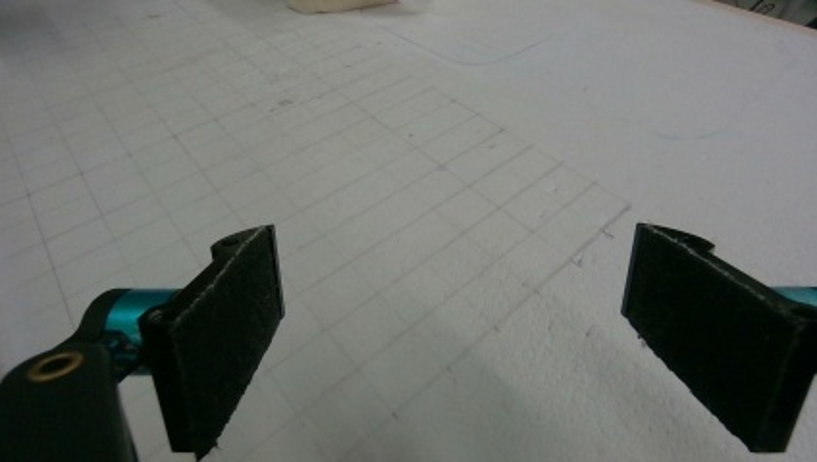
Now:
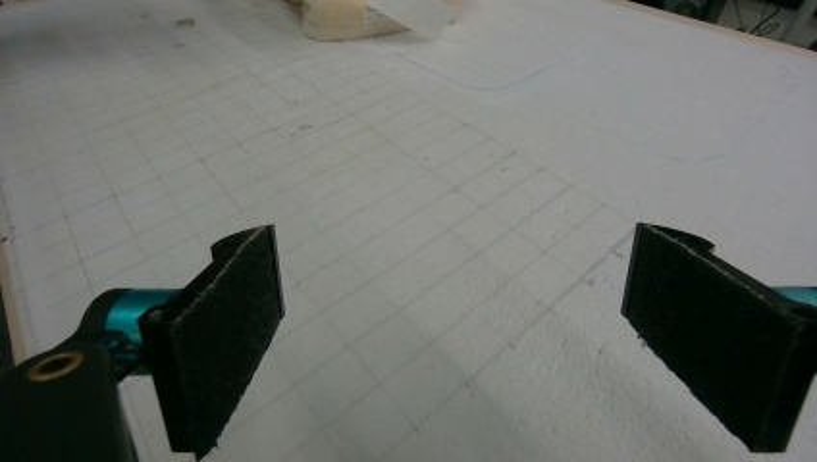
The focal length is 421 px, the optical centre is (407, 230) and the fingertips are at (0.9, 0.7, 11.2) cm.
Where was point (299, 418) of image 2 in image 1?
[273, 405]
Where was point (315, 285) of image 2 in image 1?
[292, 267]
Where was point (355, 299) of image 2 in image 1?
[334, 281]
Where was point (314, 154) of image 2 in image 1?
[294, 130]
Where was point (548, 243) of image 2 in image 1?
[536, 223]
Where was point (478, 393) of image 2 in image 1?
[460, 378]
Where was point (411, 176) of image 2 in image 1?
[395, 153]
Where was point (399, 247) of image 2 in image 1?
[381, 226]
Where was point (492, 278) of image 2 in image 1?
[477, 258]
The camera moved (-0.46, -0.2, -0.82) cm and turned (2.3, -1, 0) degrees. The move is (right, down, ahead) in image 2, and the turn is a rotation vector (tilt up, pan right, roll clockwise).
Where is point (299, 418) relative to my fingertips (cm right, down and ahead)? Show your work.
Match in image 1: (273, 405)
Lens distortion: small
Corrected for the turn = (273, 405) rotated by (-2.3, 1, 0) degrees = (279, 424)
Parallax in x = 279 - 299 = -20 px
Pixels from centre = 279 - 407 = -128 px
Depth = (focal length * move right - pixels from centre * move ahead) / parallax = (421 * (-0.46) - (-128) * (-0.82)) / (-20) = (-193.66 - 104.96) / (-20) = -298.62 / (-20) = 14.9 cm
Right of the camera = (x - centre x) * depth / focal length = (299 - 407) * 14.9 / 421 = -3.8 cm
Down from the camera = (y - centre y) * depth / focal length = (418 - 230) * 14.9 / 421 = 6.7 cm
From the fingertips = (right, down, depth) - fingertips = (-3.8, 6.7, 14.9) - (0.9, 0.7, 11.2) = (-4.7, 6.0, 3.7) cm
Between the fingers? no
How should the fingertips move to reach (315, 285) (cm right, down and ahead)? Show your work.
Match in image 1: (292, 267)
Lens distortion: small
Corrected for the turn = (292, 267) rotated by (-2.3, 1, 0) degrees = (299, 284)
Parallax in x = 299 - 315 = -16 px
Pixels from centre = 299 - 407 = -108 px
Depth = (focal length * move right - pixels from centre * move ahead) / parallax = (421 * (-0.46) - (-108) * (-0.82)) / (-16) = (-193.66 - 88.56) / (-16) = -282.22 / (-16) = 17.6 cm
Right of the camera = (x - centre x) * depth / focal length = (315 - 407) * 17.6 / 421 = -3.8 cm
Down from the camera = (y - centre y) * depth / focal length = (285 - 230) * 17.6 / 421 = 2.3 cm
From the fingertips = (right, down, depth) - fingertips = (-3.8, 2.3, 17.6) - (0.9, 0.7, 11.2) = (-4.7, 1.6, 6.4) cm
Between the fingers? no
